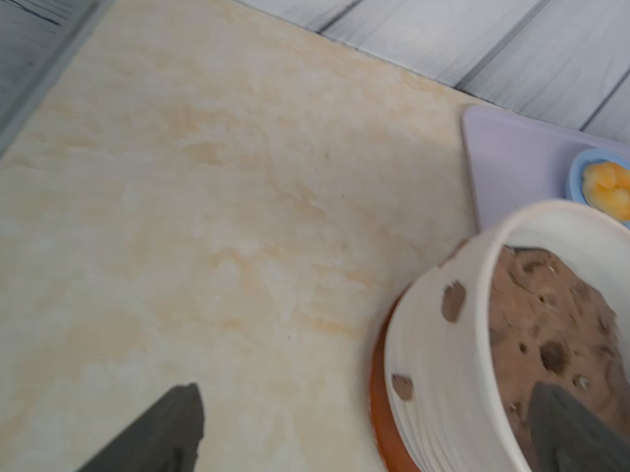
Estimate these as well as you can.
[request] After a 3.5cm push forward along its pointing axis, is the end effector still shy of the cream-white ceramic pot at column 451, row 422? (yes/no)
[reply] yes
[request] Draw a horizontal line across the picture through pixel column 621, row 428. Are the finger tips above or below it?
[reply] above
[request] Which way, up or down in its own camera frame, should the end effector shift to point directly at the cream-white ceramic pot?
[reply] down
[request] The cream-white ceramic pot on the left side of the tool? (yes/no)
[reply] no
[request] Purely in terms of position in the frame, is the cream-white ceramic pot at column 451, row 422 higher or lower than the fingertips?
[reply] lower
